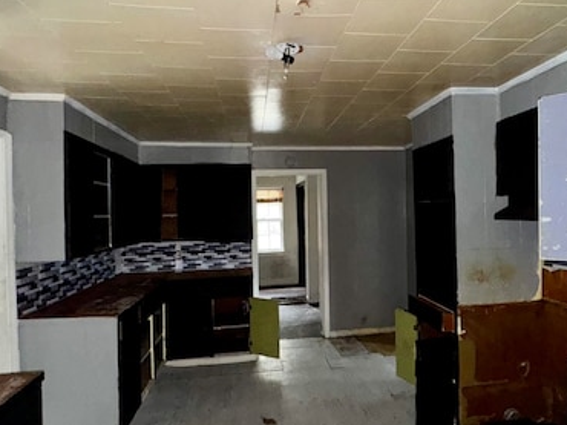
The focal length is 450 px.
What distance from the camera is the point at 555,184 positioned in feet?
7.50

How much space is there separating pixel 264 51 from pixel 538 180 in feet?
5.46

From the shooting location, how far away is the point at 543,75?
2758mm

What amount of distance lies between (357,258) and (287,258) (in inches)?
141

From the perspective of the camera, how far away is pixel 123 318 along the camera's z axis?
3327 millimetres

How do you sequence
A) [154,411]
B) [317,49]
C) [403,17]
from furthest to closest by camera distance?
[154,411], [317,49], [403,17]

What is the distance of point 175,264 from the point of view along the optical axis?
17.4 ft

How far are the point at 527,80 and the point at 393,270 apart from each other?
3526mm

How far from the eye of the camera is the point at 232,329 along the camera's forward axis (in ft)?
16.0

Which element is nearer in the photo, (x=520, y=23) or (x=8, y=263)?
(x=520, y=23)

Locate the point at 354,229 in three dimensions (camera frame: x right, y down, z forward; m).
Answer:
(0.97, 0.23, 5.97)

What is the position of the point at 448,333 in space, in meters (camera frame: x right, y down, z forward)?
(1.21, 0.89, 3.22)

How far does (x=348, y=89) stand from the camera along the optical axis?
3165 millimetres

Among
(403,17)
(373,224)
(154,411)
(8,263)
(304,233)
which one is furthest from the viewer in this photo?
(304,233)

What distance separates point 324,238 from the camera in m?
5.88

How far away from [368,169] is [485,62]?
3406 millimetres

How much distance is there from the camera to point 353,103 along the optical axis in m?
3.59

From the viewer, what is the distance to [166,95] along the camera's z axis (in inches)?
131

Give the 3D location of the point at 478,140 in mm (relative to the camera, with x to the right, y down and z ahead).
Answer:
(1431, -525, 3200)

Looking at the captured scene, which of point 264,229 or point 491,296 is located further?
point 264,229

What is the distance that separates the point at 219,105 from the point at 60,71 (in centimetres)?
115

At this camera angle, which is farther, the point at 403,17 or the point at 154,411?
the point at 154,411

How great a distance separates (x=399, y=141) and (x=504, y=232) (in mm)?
2634
